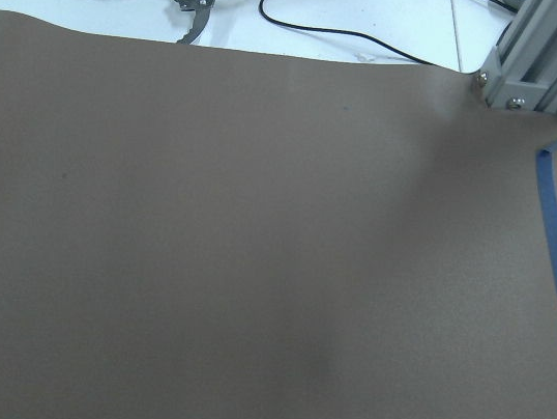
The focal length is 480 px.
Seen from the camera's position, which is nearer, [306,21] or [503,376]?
[503,376]

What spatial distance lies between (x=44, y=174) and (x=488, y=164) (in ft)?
0.859

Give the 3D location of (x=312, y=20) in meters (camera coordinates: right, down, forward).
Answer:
(0.036, -0.200, 0.512)

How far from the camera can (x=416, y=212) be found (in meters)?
0.275

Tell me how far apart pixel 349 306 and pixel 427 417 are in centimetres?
6.1

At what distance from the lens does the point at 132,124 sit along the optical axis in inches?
11.57

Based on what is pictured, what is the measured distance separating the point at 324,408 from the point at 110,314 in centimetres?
11.2

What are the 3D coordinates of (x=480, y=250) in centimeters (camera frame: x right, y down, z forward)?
(11.1, 2.2, 26.5)

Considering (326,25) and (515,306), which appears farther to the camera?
(326,25)

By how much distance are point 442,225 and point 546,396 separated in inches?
3.81

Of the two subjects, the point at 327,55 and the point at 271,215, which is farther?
the point at 327,55

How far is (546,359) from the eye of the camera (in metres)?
0.237

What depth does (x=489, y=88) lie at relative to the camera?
0.311 m

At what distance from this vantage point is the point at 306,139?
0.973 ft

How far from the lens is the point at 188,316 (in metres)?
0.237

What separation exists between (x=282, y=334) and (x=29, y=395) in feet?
0.388

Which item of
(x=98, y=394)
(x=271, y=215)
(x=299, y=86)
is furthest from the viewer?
(x=299, y=86)

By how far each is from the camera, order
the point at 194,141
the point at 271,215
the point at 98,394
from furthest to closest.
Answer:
1. the point at 194,141
2. the point at 271,215
3. the point at 98,394

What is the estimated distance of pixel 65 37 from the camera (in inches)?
12.89

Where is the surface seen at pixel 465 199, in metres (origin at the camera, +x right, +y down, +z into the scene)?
(0.108, -0.006, 0.281)

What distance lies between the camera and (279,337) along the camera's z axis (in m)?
0.234

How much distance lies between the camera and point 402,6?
532 millimetres

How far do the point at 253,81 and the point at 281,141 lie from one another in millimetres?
52
